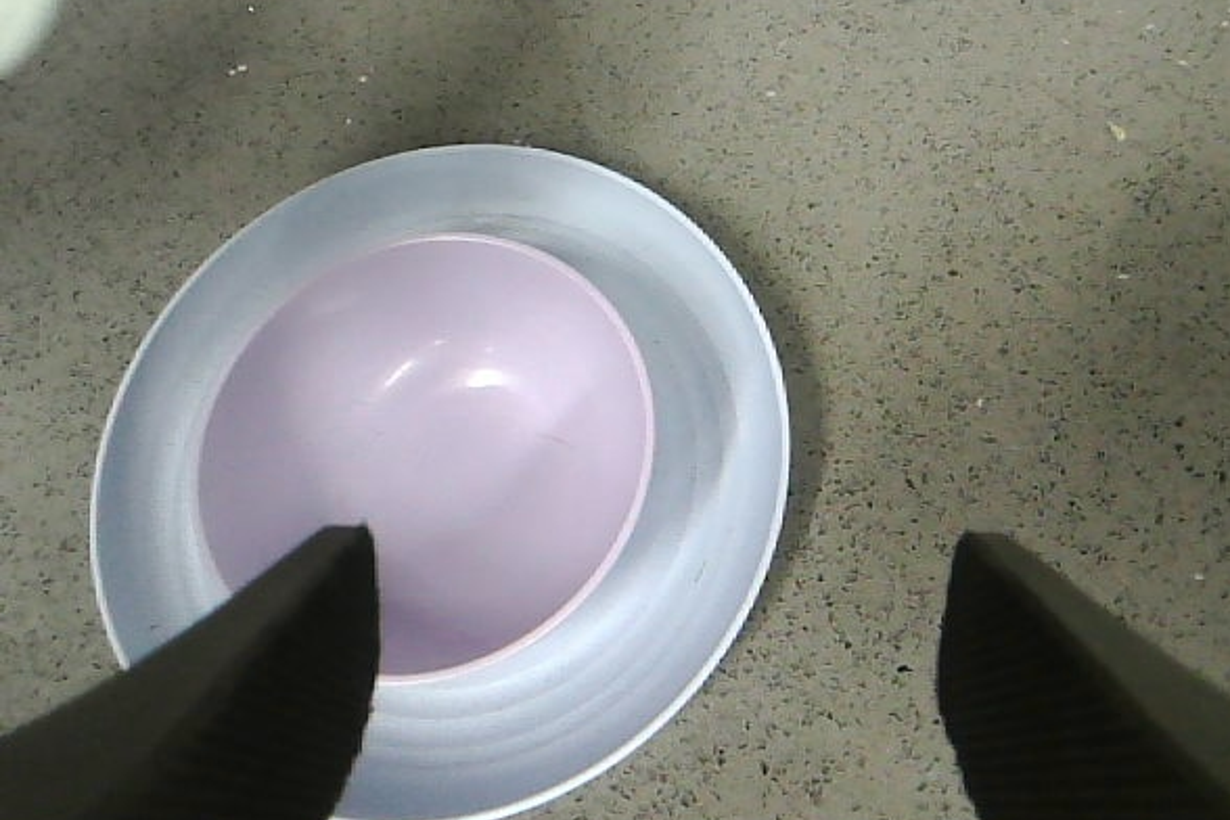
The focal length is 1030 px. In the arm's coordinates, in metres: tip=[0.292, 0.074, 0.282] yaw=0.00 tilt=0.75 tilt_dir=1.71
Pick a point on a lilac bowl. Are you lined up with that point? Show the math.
Lilac bowl: at (444, 394)
Going straight down, the gripper lands at: (741, 691)
Offset right in the image ≈ -0.101 m
Offset up in the image ≈ 0.095 m
Image right, in the arm's axes = (cos(yaw), sin(yaw)) = (cos(0.00), sin(0.00)) = (1.000, 0.000)
Image up, in the arm's axes = (-sin(yaw), cos(yaw)) = (0.000, 1.000)
Move = offset right × image right + offset up × image up = -0.101 × (1.000, 0.000) + 0.095 × (0.000, 1.000) = (-0.101, 0.095) m
New position = tip + move = (0.292, 0.074) + (-0.101, 0.095) = (0.191, 0.169) m
Distance to move = √((-0.101)² + 0.095²) = 0.139 m
Lined up (within 0.02 m)? 0.139 ≥ 0.02, so no
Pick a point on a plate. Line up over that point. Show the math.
Plate: at (475, 745)
Going straight down, the gripper lands at: (741, 691)
Offset right in the image ≈ -0.078 m
Offset up in the image ≈ -0.017 m
Image right, in the arm's axes = (cos(yaw), sin(yaw)) = (cos(0.00), sin(0.00)) = (1.000, 0.000)
Image up, in the arm's axes = (-sin(yaw), cos(yaw)) = (0.000, 1.000)
Move = offset right × image right + offset up × image up = -0.078 × (1.000, 0.000) + (-0.017) × (0.000, 1.000) = (-0.078, -0.017) m
New position = tip + move = (0.292, 0.074) + (-0.078, -0.017) = (0.214, 0.057) m
Distance to move = √((-0.078)² + (-0.017)²) = 0.080 m
Lined up to begin with (within 0.02 m)? 0.080 ≥ 0.02, so no
